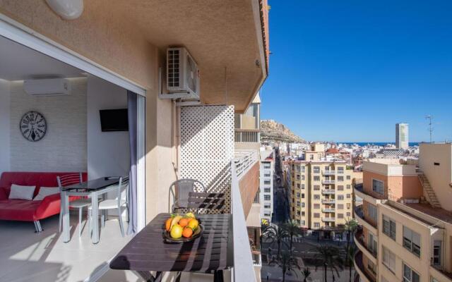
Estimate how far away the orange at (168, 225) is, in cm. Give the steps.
Edges: (170, 216), (166, 231)
True size ≈ 12.3 cm
Size in pixels = sqrt((170 - 166)^2 + (231 - 216)^2) = 16 px
Focal length ≈ 220 px
Distance from the camera = focal length * true size / size in pixels = 220 * 12.3 / 16 = 169.1 cm
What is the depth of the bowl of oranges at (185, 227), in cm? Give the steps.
Edges: (164, 227), (203, 227)
True size ≈ 31.9 cm
Size in pixels = 203 - 164 = 39 px
Distance from the camera = focal length * true size / size in pixels = 220 * 31.9 / 39 = 179.9 cm
